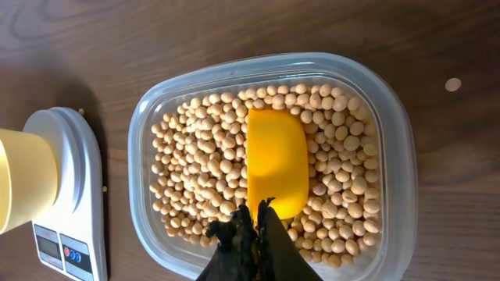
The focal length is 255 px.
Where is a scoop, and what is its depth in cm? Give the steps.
Location: (275, 159)
Opposite edges: (247, 165), (308, 164)
Apparent size = √((308 - 247)² + (165 - 164)²) = 61 px
Actual size ≈ 3.1 cm
Depth = focal length × actual size / apparent size = 255 × 3.1 / 61 = 13.0 cm
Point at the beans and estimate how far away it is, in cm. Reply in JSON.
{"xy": [195, 172], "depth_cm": 16.5}
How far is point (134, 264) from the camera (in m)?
0.285
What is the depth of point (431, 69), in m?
0.147
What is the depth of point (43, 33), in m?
0.382
